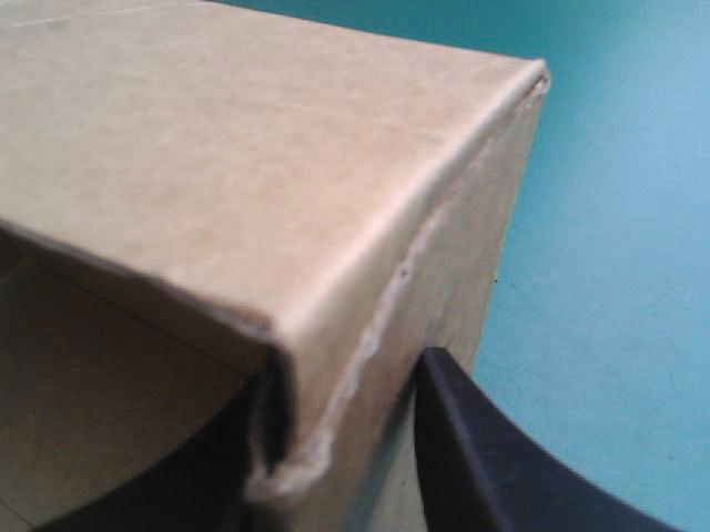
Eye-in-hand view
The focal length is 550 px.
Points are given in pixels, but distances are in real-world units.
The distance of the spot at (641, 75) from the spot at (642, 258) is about 17 centimeters.
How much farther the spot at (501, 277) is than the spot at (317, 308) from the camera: 23 centimeters.
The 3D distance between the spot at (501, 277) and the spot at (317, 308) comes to 25 centimeters.
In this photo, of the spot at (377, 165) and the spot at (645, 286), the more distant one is the spot at (645, 286).
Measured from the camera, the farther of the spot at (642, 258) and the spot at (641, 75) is the spot at (641, 75).
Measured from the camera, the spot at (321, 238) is 8 centimeters away.
